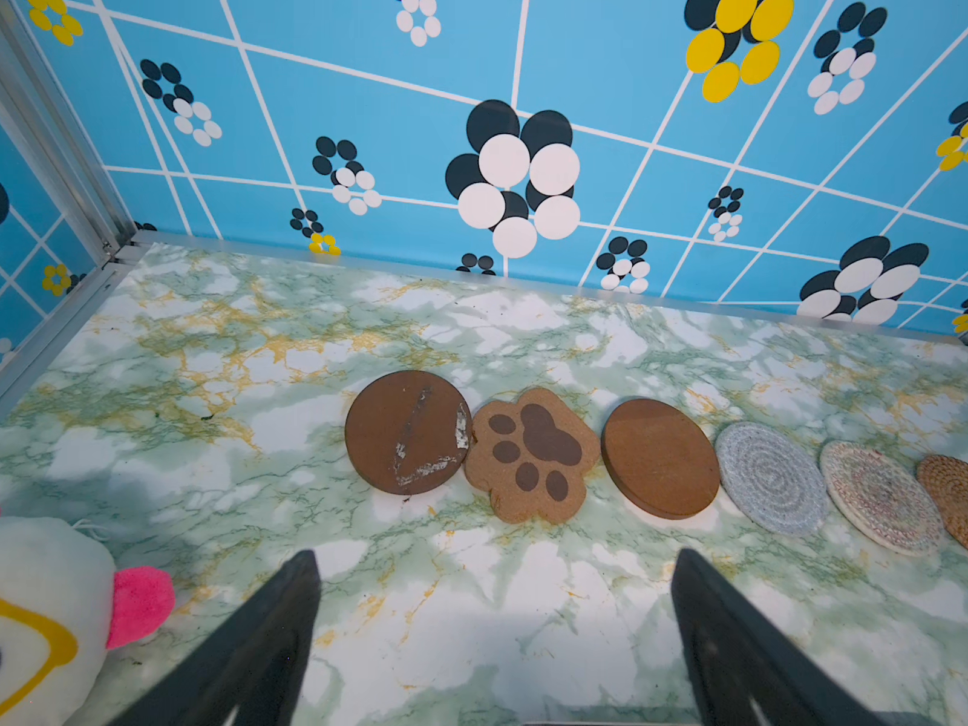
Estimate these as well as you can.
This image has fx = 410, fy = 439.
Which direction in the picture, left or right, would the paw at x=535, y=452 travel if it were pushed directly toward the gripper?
left
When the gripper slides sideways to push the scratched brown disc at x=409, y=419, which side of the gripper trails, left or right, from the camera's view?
right
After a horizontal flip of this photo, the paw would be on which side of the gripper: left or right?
left
